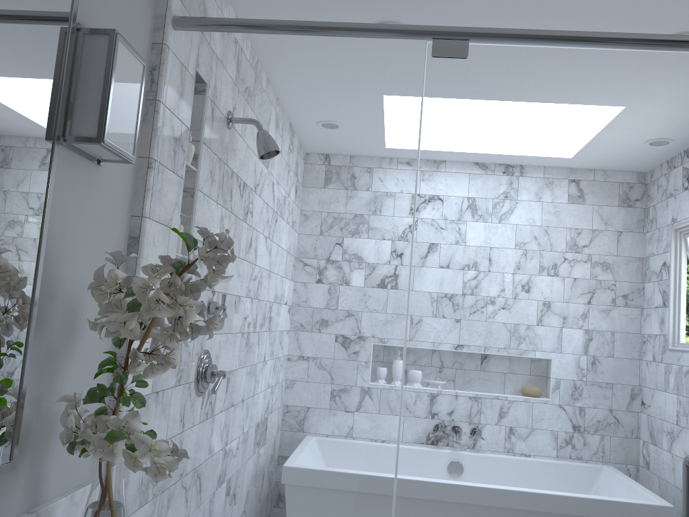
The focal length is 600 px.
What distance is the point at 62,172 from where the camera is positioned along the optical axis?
4.15 ft

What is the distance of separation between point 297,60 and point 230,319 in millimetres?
2852

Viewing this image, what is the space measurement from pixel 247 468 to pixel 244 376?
73 cm

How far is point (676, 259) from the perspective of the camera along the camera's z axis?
18.2ft

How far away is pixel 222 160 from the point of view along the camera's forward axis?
5.57 metres

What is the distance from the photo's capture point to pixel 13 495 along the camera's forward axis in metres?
1.18

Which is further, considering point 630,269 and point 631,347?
point 630,269

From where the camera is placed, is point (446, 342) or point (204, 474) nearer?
point (204, 474)

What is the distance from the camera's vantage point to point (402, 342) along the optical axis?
5.79 m

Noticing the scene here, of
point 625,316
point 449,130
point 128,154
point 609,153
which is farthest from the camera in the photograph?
point 449,130

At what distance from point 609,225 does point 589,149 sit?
32.0 inches

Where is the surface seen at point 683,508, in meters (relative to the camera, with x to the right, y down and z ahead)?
(1.71, 1.26, 3.01)

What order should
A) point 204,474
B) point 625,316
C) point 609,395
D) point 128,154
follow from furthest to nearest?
point 625,316 → point 609,395 → point 204,474 → point 128,154

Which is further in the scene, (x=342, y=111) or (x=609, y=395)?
(x=342, y=111)

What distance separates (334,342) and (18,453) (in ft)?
15.8

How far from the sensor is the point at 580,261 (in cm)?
596

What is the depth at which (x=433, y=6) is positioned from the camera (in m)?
2.10

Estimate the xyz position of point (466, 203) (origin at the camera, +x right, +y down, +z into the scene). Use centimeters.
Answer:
(132, -59, 645)

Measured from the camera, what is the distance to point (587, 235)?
6087mm

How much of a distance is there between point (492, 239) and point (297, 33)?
192 inches

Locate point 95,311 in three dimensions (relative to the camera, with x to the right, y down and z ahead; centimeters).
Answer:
(-60, 13, 144)

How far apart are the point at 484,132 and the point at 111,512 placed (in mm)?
6088

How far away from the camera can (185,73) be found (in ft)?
18.3
